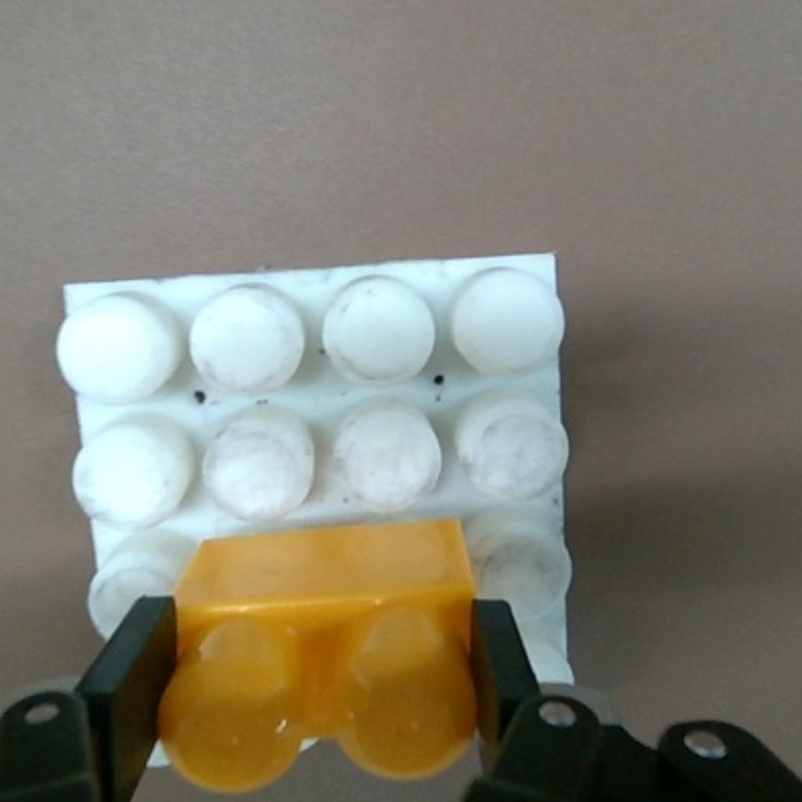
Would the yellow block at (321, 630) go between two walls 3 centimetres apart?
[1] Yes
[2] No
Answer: [2]
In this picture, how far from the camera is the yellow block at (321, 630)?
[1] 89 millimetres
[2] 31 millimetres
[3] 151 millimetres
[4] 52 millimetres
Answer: [3]
